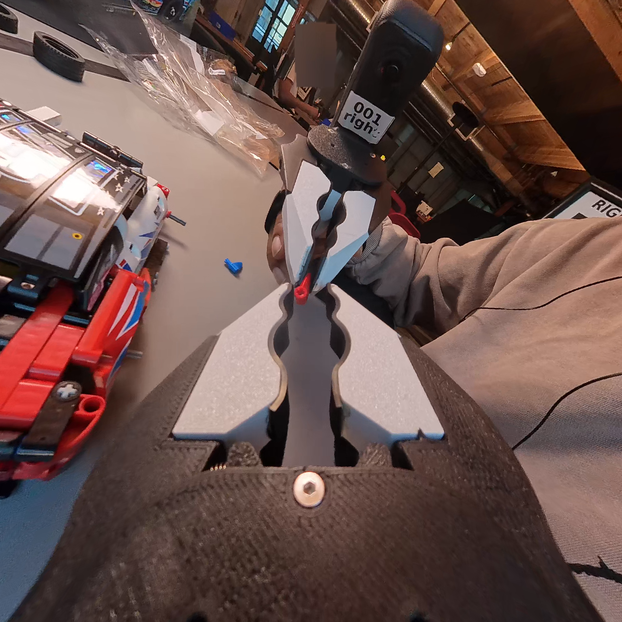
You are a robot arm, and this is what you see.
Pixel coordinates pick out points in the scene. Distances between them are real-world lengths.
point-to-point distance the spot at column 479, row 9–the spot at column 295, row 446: 4662 millimeters
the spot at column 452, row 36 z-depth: 4354 millimeters
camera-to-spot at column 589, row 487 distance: 165 millimeters
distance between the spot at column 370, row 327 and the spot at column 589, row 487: 197 millimeters
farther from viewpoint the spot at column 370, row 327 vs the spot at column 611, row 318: The spot at column 611, row 318
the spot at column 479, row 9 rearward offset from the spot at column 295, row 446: 2650 millimeters
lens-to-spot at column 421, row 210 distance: 4691 millimeters
